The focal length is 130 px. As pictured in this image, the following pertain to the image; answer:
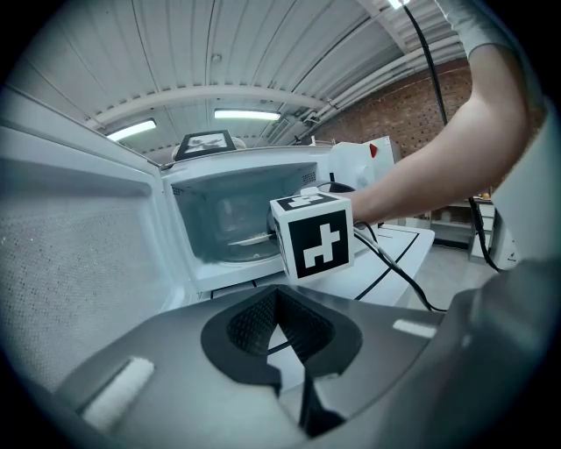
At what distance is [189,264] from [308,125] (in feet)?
11.386

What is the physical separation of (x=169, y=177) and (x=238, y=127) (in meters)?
3.428

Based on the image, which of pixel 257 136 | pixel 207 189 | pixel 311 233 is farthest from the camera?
pixel 257 136

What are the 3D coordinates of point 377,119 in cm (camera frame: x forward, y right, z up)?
(150.9, 159.8, 162.9)

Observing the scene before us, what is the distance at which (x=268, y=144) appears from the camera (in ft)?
11.482

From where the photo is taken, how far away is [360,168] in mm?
243

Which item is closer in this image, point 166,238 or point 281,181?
point 166,238

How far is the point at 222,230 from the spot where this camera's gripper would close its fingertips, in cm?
40.6

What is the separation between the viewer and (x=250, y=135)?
3.239m

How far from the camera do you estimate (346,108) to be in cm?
188.0

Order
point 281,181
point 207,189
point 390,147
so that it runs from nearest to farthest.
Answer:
point 207,189 → point 281,181 → point 390,147

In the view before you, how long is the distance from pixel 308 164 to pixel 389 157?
5.507ft

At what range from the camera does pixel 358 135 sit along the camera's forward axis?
1.899 m

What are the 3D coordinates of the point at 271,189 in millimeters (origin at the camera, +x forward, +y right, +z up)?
(486, -24, 117)

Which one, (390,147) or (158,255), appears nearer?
(158,255)

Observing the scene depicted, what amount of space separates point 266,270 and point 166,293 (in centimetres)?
17.4

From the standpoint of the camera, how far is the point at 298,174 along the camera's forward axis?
34.1cm

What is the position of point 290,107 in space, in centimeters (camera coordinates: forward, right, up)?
(221.6, 26.5, 233.1)

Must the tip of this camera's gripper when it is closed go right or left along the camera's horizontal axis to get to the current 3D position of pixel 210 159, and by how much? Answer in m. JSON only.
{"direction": "left", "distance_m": 0.119}

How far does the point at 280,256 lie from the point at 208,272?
0.490 ft

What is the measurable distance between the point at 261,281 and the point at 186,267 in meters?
0.147

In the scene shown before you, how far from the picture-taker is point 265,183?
473 millimetres

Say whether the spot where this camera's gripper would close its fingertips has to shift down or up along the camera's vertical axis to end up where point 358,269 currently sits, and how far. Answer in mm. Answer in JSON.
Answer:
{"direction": "down", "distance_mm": 39}

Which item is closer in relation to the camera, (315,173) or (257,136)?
(315,173)

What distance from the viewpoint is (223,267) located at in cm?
25.2

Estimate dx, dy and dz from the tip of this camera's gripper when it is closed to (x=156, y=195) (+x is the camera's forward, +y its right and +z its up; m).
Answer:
(0.037, -0.179, 0.089)

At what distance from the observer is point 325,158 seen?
0.256 meters
